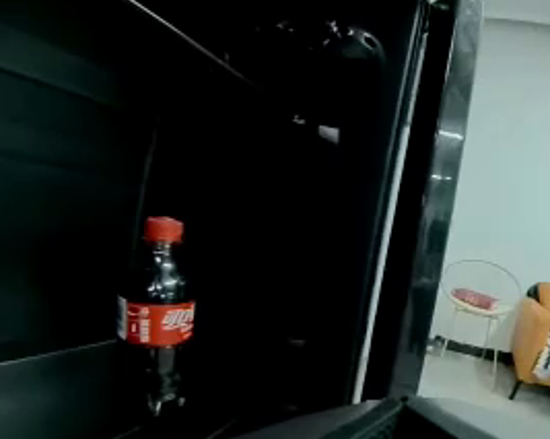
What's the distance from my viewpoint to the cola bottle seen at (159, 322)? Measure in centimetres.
The camera is 24.3 cm from the cola bottle seen at (159, 322).
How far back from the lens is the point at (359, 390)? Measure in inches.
Around 10.4 in.
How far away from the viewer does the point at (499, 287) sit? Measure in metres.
About 1.710 m.
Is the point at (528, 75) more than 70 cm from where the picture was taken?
Yes
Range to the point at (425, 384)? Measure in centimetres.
Somewhere near 142.4 cm.
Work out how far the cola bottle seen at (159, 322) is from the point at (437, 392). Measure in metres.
Approximately 1.643 m.
